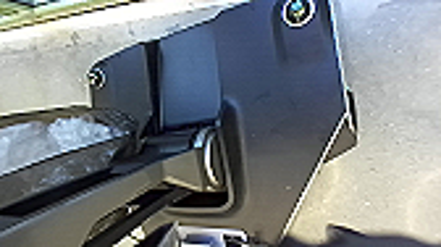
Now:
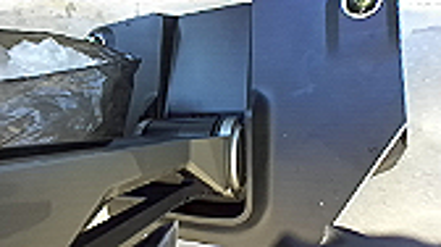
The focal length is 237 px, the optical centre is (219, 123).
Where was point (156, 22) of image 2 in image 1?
[139, 51]
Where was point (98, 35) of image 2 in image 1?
[98, 70]
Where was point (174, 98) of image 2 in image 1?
[166, 113]
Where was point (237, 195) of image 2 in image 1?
[222, 188]
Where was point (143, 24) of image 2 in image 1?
[130, 54]
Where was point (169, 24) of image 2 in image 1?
[151, 50]
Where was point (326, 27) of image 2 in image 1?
[277, 36]
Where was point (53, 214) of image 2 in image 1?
out of view
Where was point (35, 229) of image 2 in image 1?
out of view
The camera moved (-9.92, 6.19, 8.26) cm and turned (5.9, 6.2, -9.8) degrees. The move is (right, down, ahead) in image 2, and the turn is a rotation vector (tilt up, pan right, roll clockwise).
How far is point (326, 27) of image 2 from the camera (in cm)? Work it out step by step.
In image 1: (277, 36)
Lens distortion: small
With the camera's turn undone = (277, 36) rotated by (-5.9, -6.2, 9.8) degrees = (260, 73)
Parallax in x = 260 − 326 = -66 px
Pixels from centre = 260 − 219 = 41 px
Depth = (focal length × move right − pixels from centre × move ahead) / parallax = (237 × (-9.92) − 41 × 8.26) / (-66) = (-2351.04 − 338.66) / (-66) = -2689.7 / (-66) = 40.8 cm
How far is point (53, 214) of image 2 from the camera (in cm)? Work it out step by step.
In image 1: out of view, so can't triangulate
Depth by eye ≈ 13.8 cm
